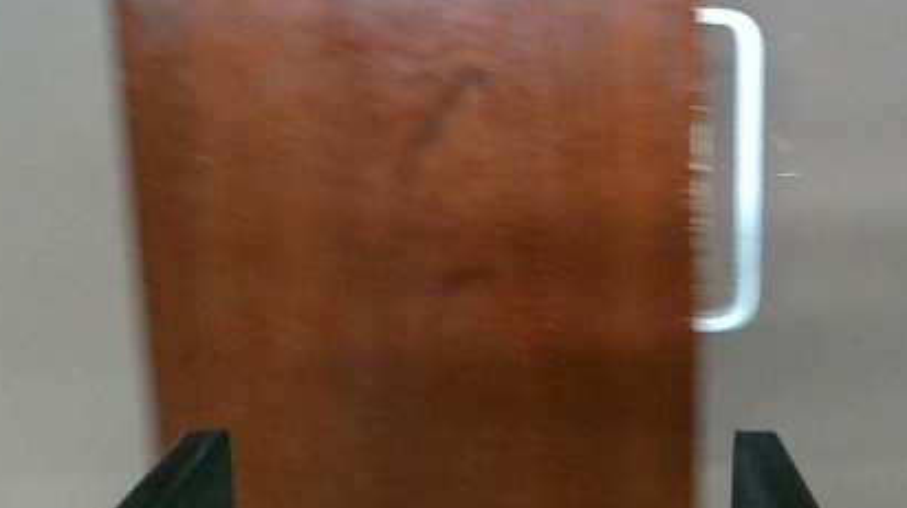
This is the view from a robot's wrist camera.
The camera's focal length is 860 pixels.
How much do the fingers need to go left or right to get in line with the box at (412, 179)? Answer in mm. left: 45 millimetres
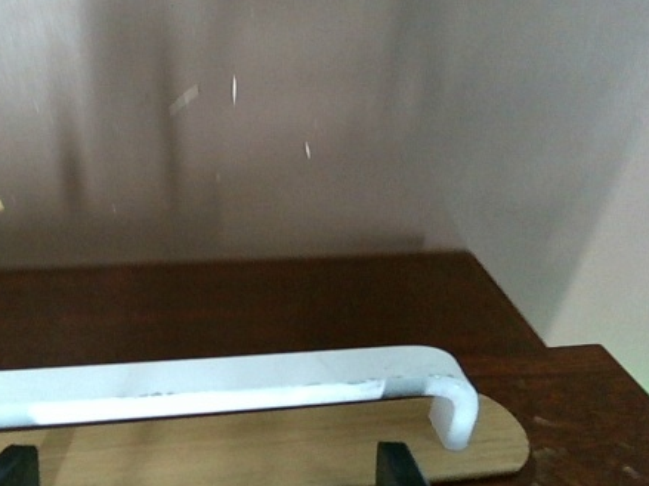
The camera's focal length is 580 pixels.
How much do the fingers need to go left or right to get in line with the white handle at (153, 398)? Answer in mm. left: 13 millimetres
